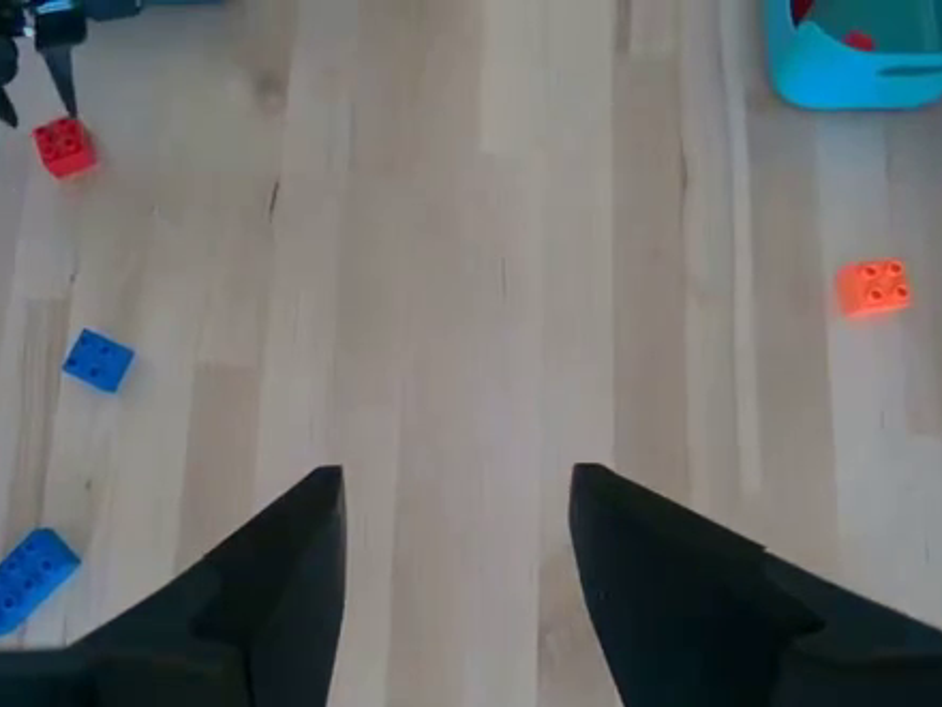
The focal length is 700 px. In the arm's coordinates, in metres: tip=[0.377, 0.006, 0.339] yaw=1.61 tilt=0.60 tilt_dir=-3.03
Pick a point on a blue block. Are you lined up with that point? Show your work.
Blue block: pixel (41, 560)
Going straight down, the gripper lands at: (436, 539)
Offset right in the picture ≈ -0.255 m
Offset up in the picture ≈ -0.013 m
Picture right, in the arm's axes = (cos(yaw), sin(yaw)) = (cos(1.61), sin(1.61)) = (-0.039, 0.999)
Picture up, in the arm's axes = (-sin(yaw), cos(yaw)) = (-0.999, -0.039)
Move = offset right * picture right + offset up * picture up = -0.255 * (-0.039, 0.999) + (-0.013) * (-0.999, -0.039) = (0.023, -0.254) m
Target = tip + move = (0.377, 0.006) + (0.023, -0.254) = (0.400, -0.248) m
Distance to move = sqrt(0.023^2 + (-0.254)^2) = 0.255 m
Lined up (within 0.02 m)? 0.255 >= 0.02, so no
